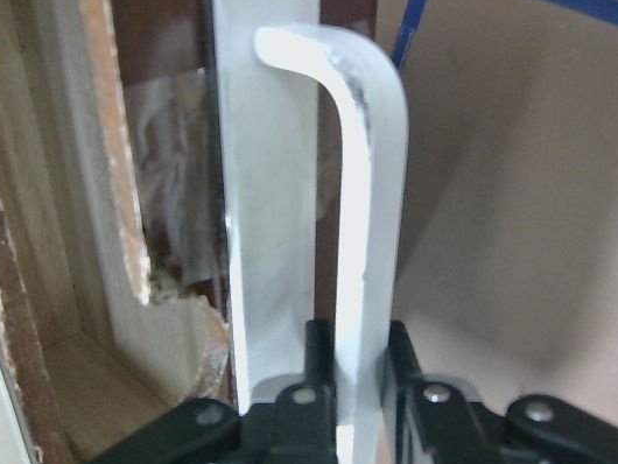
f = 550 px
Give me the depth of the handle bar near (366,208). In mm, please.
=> 108 millimeters
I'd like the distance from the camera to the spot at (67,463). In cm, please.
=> 21.9 centimeters
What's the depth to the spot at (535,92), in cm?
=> 23.8 centimeters
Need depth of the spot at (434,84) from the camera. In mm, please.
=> 269 millimeters
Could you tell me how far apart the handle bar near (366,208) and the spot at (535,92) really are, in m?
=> 0.168 meters
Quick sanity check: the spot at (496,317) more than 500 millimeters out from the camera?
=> No
